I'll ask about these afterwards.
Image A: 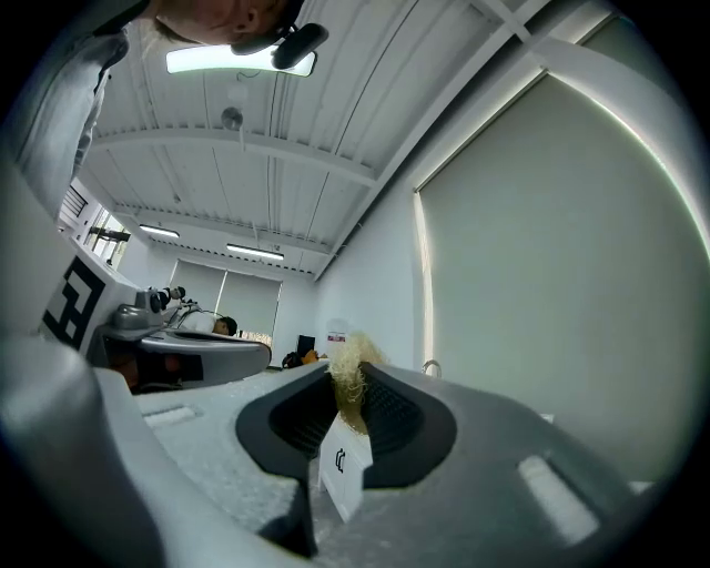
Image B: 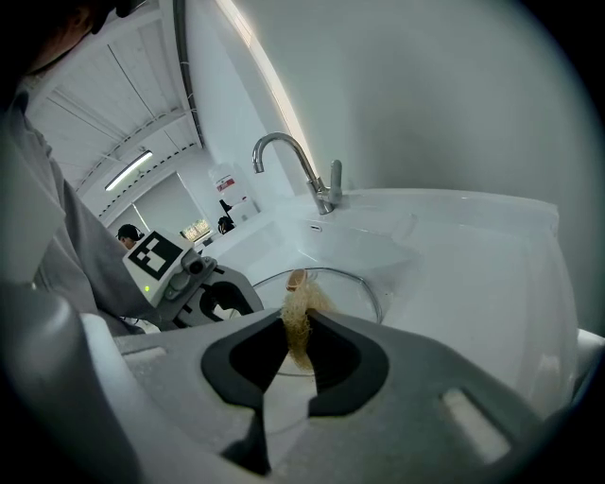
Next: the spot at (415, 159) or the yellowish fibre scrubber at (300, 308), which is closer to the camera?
The yellowish fibre scrubber at (300, 308).
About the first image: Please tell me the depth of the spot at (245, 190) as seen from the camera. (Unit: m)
About 2.09m.
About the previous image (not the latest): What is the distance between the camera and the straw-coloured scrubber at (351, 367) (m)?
About 0.10m.
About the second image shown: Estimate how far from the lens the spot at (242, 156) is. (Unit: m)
About 0.98m.
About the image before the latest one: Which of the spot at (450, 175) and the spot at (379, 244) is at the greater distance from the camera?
The spot at (379, 244).
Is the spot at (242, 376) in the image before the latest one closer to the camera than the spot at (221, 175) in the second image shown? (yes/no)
Yes.
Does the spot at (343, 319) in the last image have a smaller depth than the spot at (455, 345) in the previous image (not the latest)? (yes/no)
Yes.
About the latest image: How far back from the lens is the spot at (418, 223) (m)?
About 0.22m.
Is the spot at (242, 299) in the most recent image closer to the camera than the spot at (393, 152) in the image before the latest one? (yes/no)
Yes.
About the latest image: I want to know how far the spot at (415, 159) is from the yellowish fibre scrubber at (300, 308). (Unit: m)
About 0.44m.
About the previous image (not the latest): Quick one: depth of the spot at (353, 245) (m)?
About 2.70m.
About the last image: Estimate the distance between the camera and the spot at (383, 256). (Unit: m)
About 0.25m.
